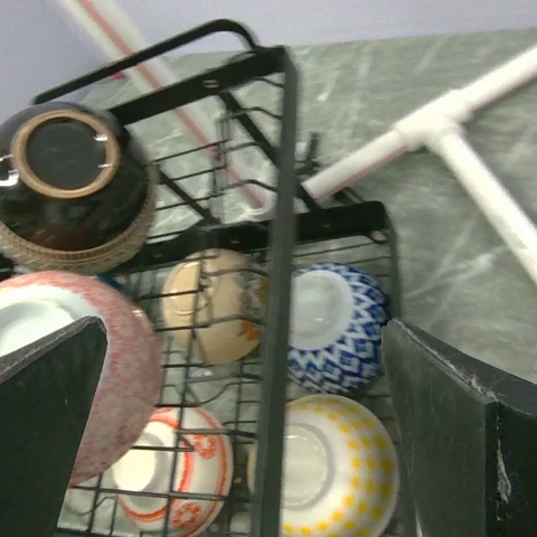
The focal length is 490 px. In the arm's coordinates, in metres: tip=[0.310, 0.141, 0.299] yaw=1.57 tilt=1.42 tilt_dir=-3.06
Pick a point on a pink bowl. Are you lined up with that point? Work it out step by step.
Pink bowl: at (40, 301)
Going straight down, the gripper lands at: (429, 459)
Offset right in the image ≈ -0.116 m
Offset up in the image ≈ 0.039 m
Image right, in the arm's axes = (cos(yaw), sin(yaw)) = (cos(1.57), sin(1.57)) = (0.001, 1.000)
Image up, in the arm's axes = (-sin(yaw), cos(yaw)) = (-1.000, 0.001)
Move = offset right · image right + offset up · image up = -0.116 · (0.001, 1.000) + 0.039 · (-1.000, 0.001) = (-0.039, -0.116) m
Goal = tip + move = (0.310, 0.141) + (-0.039, -0.116) = (0.271, 0.025) m
Length of the move = √((-0.039)² + (-0.116)²) = 0.122 m
Lined up (within 0.02 m)? 0.122 ≥ 0.02, so no
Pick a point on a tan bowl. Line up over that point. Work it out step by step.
Tan bowl: at (231, 295)
Going straight down, the gripper lands at: (429, 459)
Offset right in the image ≈ -0.136 m
Offset up in the image ≈ 0.135 m
Image right, in the arm's axes = (cos(yaw), sin(yaw)) = (cos(1.57), sin(1.57)) = (0.001, 1.000)
Image up, in the arm's axes = (-sin(yaw), cos(yaw)) = (-1.000, 0.001)
Move = offset right · image right + offset up · image up = -0.136 · (0.001, 1.000) + 0.135 · (-1.000, 0.001) = (-0.135, -0.136) m
Goal = tip + move = (0.310, 0.141) + (-0.135, -0.136) = (0.175, 0.005) m
Length of the move = √((-0.135)² + (-0.136)²) = 0.192 m
Lined up to begin with (within 0.02 m)? 0.192 ≥ 0.02, so no
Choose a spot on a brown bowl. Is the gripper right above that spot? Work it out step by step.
Brown bowl: at (66, 172)
Going straight down, the gripper lands at: (429, 459)
Offset right in the image ≈ -0.118 m
Offset up in the image ≈ 0.115 m
Image right, in the arm's axes = (cos(yaw), sin(yaw)) = (cos(1.57), sin(1.57)) = (0.001, 1.000)
Image up, in the arm's axes = (-sin(yaw), cos(yaw)) = (-1.000, 0.001)
Move = offset right · image right + offset up · image up = -0.118 · (0.001, 1.000) + 0.115 · (-1.000, 0.001) = (-0.115, -0.118) m
Goal = tip + move = (0.310, 0.141) + (-0.115, -0.118) = (0.195, 0.023) m
Length of the move = √((-0.115)² + (-0.118)²) = 0.165 m
Lined up (within 0.02 m)? 0.165 ≥ 0.02, so no
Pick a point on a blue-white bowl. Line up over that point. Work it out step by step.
Blue-white bowl: at (340, 301)
Going straight down, the gripper lands at: (429, 459)
Offset right in the image ≈ -0.036 m
Offset up in the image ≈ 0.108 m
Image right, in the arm's axes = (cos(yaw), sin(yaw)) = (cos(1.57), sin(1.57)) = (0.001, 1.000)
Image up, in the arm's axes = (-sin(yaw), cos(yaw)) = (-1.000, 0.001)
Move = offset right · image right + offset up · image up = -0.036 · (0.001, 1.000) + 0.108 · (-1.000, 0.001) = (-0.108, -0.036) m
Goal = tip + move = (0.310, 0.141) + (-0.108, -0.036) = (0.202, 0.105) m
Length of the move = √((-0.108)² + (-0.036)²) = 0.114 m
Lined up to begin with (within 0.02 m)? 0.114 ≥ 0.02, so no
